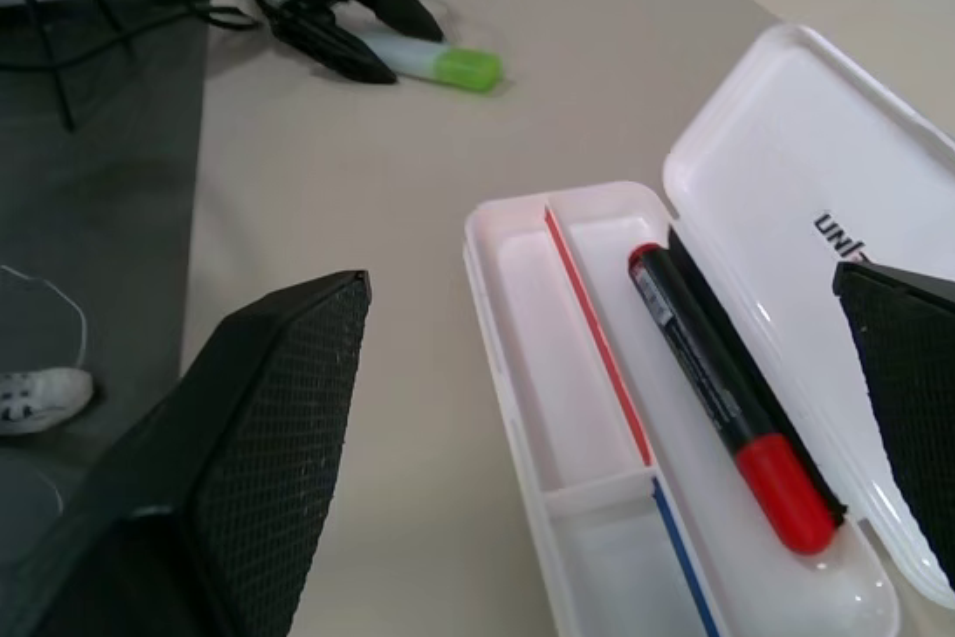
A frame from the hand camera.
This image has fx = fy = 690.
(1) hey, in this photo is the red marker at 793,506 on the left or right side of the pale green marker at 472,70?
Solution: Right
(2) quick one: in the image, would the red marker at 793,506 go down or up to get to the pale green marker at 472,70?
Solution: Up
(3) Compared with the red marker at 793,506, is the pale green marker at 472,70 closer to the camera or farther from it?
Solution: Farther
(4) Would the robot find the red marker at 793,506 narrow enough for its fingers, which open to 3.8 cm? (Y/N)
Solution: Y
